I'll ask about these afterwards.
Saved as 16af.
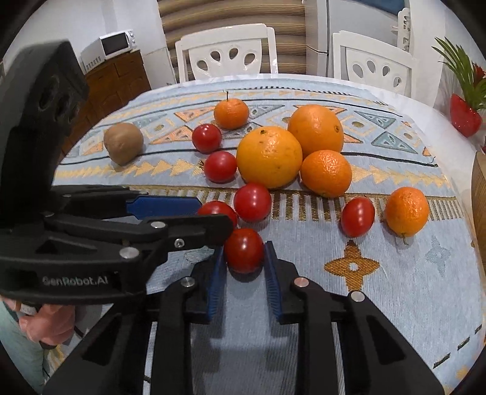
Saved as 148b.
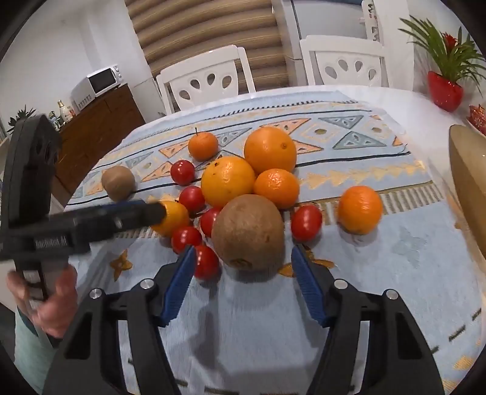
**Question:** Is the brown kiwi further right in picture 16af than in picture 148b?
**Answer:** No.

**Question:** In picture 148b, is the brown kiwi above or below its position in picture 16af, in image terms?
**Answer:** Below.

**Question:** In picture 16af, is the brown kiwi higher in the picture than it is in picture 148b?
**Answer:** Yes.

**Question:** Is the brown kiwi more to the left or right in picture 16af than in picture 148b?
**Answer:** Left.

